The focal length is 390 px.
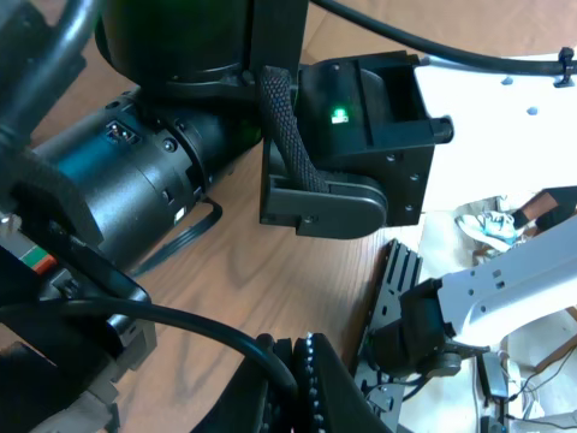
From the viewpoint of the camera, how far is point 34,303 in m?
0.105

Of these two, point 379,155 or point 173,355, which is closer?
point 379,155

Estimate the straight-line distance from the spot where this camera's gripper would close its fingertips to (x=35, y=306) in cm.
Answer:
6.9

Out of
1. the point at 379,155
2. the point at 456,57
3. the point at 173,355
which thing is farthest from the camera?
the point at 173,355

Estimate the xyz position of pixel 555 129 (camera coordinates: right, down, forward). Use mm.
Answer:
(115, -38, 166)

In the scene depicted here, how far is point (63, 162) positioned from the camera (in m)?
0.139

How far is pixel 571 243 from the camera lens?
0.289m

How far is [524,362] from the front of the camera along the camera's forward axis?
6.708 ft

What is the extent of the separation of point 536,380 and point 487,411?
0.431m

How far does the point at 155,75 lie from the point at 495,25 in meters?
0.773

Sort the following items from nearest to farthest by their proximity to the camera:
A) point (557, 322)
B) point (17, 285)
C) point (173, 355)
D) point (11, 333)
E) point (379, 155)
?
point (17, 285)
point (379, 155)
point (11, 333)
point (173, 355)
point (557, 322)

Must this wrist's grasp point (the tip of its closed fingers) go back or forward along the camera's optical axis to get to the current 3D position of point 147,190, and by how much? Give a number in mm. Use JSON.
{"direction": "forward", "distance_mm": 54}

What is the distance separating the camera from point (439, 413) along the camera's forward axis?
1.717 m

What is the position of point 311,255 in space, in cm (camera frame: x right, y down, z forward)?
(3.4, 5.6, 56.3)

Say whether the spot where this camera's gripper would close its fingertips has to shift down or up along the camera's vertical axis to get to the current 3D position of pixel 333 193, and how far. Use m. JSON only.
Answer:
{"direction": "up", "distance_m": 0.044}

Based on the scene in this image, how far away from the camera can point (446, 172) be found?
17.3cm

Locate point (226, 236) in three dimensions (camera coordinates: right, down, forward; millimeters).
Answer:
(-81, 26, 512)

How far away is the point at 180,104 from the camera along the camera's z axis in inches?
6.24

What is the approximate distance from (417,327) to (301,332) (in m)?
0.153

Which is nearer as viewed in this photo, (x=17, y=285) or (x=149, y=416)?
(x=17, y=285)

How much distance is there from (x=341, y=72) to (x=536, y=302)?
0.830 feet

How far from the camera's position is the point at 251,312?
0.470 meters

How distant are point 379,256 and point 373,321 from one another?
0.140 metres

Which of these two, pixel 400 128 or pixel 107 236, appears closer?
pixel 107 236

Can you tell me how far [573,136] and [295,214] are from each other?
0.412 ft

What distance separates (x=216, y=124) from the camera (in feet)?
0.557

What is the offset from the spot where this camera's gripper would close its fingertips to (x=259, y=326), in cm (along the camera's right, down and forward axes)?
(-3.5, 9.7, 37.0)
